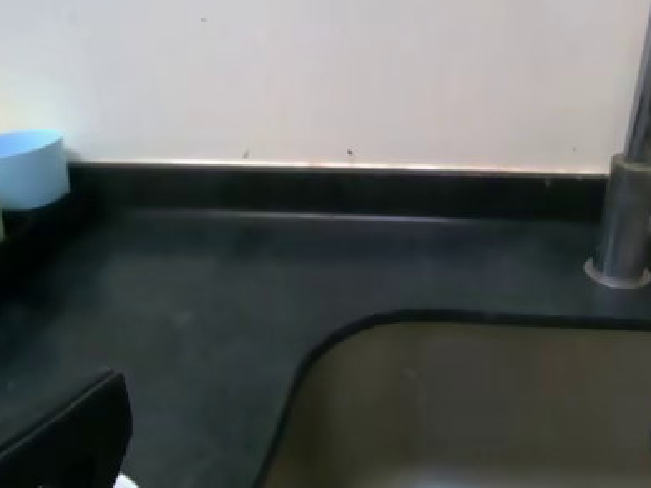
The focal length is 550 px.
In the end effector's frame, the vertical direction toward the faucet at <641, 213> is down.
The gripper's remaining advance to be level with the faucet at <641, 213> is 10.5 inches.
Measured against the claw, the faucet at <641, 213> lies right.
